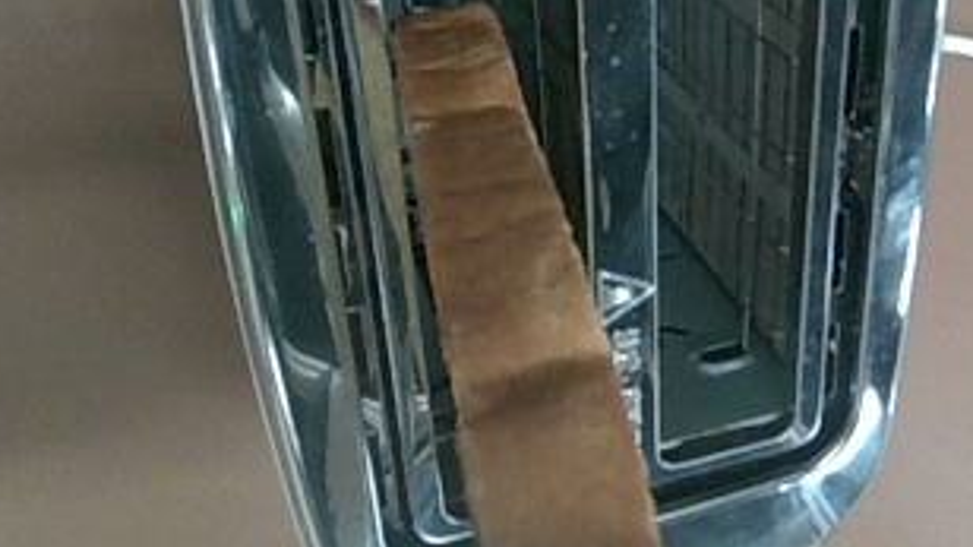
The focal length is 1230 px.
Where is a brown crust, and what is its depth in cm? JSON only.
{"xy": [516, 355], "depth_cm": 15.1}
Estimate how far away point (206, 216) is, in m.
0.415
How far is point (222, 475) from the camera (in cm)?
46.3
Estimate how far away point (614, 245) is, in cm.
26.1
